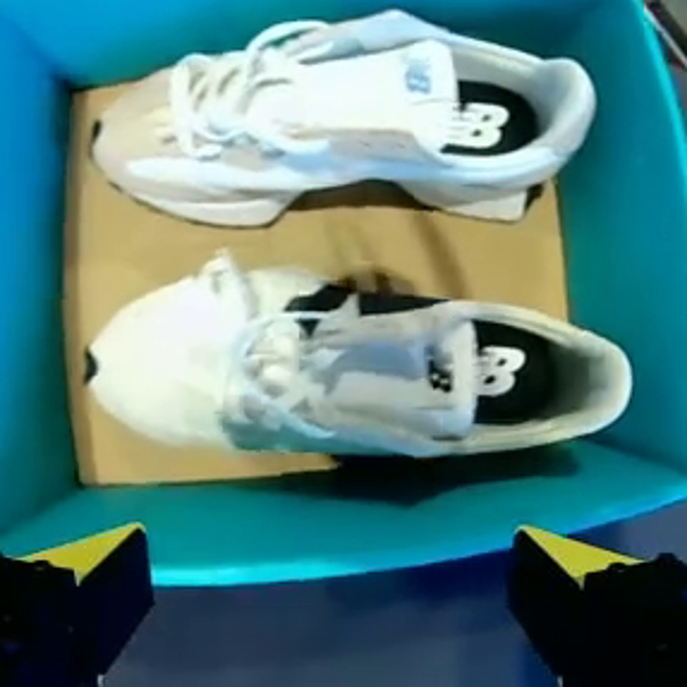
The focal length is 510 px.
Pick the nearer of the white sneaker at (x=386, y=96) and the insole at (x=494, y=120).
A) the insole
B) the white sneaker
B)
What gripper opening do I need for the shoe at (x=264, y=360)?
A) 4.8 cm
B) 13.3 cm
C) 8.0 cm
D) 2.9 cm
C)
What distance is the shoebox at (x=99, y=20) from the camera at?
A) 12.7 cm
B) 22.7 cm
B)
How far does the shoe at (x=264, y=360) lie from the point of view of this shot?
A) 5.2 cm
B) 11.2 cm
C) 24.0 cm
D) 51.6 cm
C)
